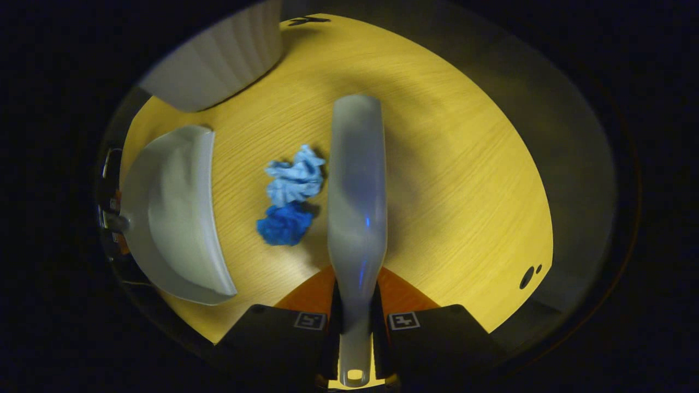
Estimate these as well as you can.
From where the picture was taken, the spot at pixel [298, 299] is about 7.9 cm away.
From where the picture was taken, the spot at pixel [315, 298] is about 8.1 cm away.
From where the picture was taken, the spot at pixel [444, 121] is about 13.3 cm away.
